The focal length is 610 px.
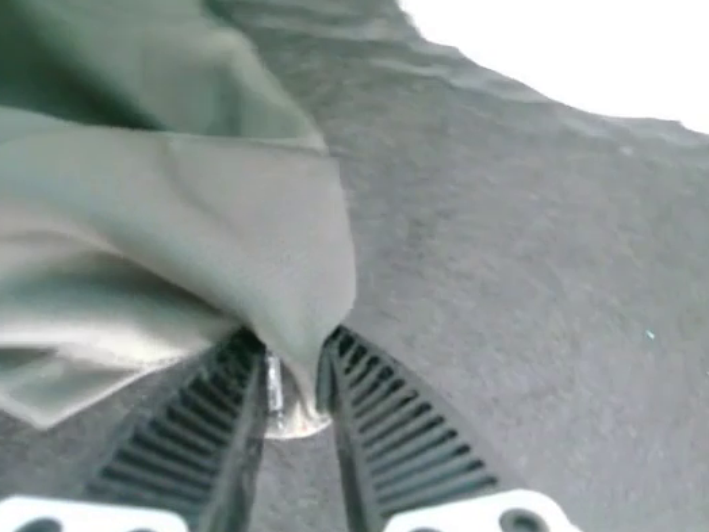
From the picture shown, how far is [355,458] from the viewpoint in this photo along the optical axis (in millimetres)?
93

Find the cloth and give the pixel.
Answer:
(259,219)

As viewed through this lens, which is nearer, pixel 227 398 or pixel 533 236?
pixel 227 398

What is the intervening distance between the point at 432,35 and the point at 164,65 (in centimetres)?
8.1

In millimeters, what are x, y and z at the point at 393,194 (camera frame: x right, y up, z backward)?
(12, 23, -197)

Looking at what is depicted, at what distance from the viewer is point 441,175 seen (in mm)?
198

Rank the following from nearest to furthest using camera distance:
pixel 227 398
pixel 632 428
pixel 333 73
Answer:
pixel 227 398
pixel 333 73
pixel 632 428

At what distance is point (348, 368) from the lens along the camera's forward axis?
11.3cm

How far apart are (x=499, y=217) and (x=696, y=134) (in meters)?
0.072

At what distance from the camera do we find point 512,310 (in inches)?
8.47

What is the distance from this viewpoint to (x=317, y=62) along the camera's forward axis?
0.182 metres

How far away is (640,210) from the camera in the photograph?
215mm

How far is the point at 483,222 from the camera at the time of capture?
205mm

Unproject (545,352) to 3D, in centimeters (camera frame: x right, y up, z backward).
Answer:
(6.7, -3.0, -22.2)

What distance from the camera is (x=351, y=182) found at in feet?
0.631

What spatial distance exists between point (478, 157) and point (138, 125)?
0.105 meters

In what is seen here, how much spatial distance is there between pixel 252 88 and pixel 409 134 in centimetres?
5.2
